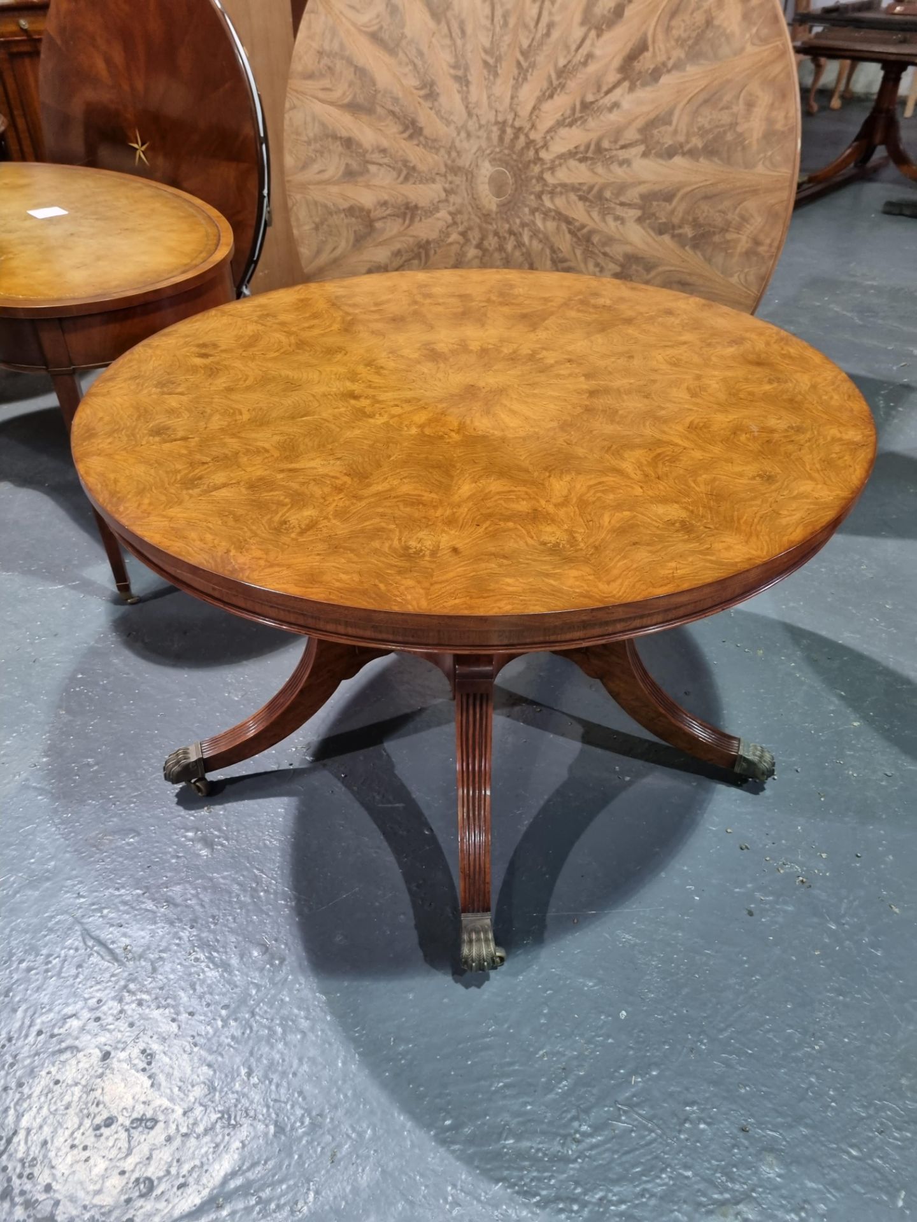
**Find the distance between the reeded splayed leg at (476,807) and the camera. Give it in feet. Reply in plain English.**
Somewhere near 6ft.

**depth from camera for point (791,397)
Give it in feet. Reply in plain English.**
Depth: 6ft.

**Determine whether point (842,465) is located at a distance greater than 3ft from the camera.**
yes

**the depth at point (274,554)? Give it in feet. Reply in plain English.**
Somewhere near 5ft.

